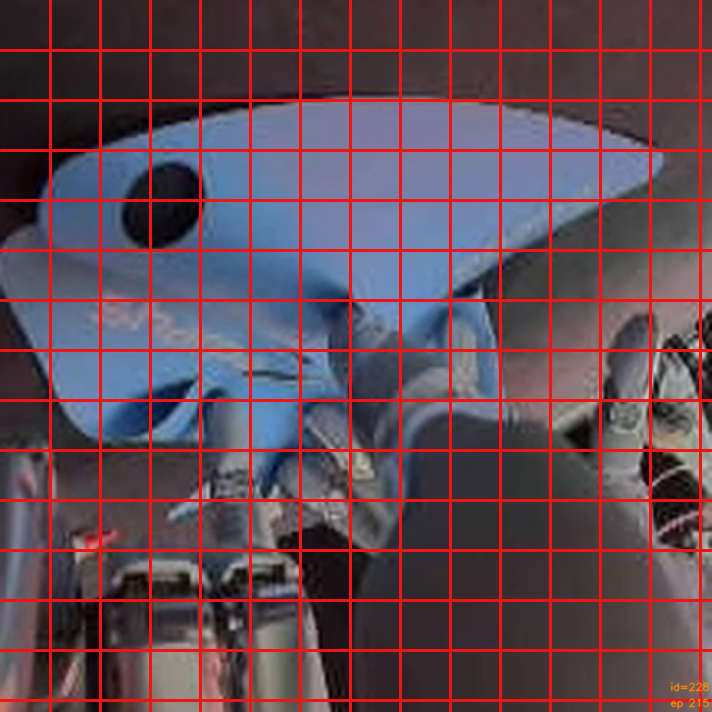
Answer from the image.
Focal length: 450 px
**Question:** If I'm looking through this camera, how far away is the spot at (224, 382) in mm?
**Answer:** About 141 mm from the camera.

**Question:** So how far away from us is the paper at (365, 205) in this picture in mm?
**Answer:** About 106 mm.

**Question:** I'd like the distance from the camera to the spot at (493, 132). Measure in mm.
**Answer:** Its depth is about 105 mm.

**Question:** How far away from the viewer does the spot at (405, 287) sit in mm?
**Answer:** I'd estimate 143 mm.

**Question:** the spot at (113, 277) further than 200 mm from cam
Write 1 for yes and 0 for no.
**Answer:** 0

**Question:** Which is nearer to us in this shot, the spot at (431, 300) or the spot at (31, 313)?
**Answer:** The spot at (31, 313), I think.

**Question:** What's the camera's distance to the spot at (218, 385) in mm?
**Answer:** 139 mm, roughly.

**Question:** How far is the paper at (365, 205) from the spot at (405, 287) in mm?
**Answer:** About 41 mm.

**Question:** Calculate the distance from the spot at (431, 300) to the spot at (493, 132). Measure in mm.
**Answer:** Best guess: 62 mm.

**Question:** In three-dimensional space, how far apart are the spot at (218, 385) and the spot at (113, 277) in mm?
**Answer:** Roughly 60 mm.

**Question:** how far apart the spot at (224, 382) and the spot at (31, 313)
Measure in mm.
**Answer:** Around 70 mm, point to point.

